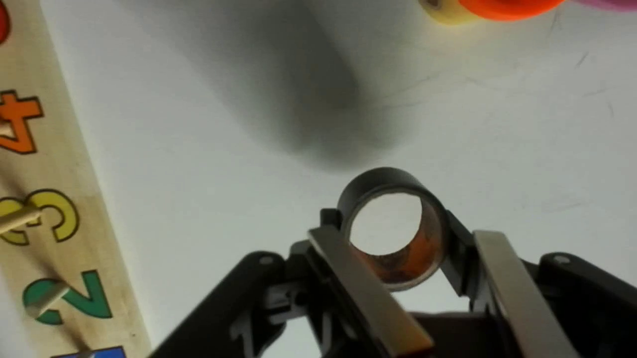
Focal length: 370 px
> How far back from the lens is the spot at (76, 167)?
Looks like 177 millimetres.
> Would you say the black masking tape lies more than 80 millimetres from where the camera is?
Yep
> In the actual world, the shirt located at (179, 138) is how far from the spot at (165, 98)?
The camera can't see the shirt from here.
